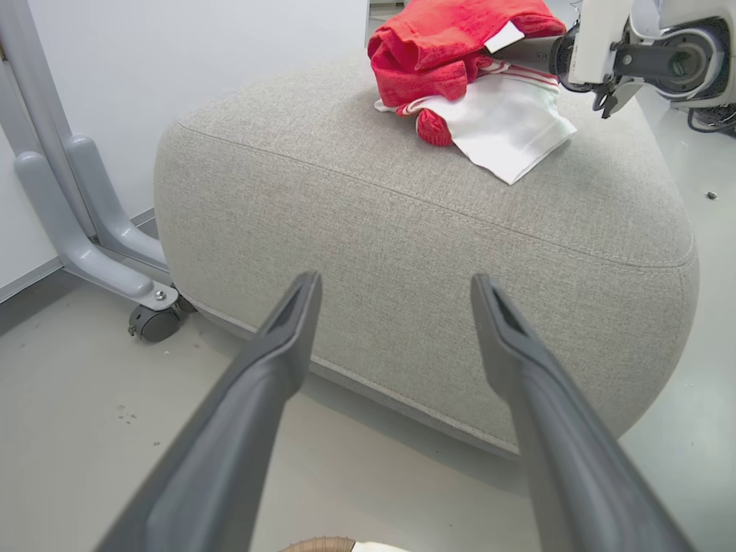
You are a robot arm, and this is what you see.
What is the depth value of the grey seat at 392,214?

300 mm

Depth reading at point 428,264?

295 mm

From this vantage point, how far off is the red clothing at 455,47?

283 mm

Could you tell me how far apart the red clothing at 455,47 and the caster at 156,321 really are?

514 mm

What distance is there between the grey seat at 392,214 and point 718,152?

2065 mm

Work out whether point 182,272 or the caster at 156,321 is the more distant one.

the caster at 156,321

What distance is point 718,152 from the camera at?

1548 mm

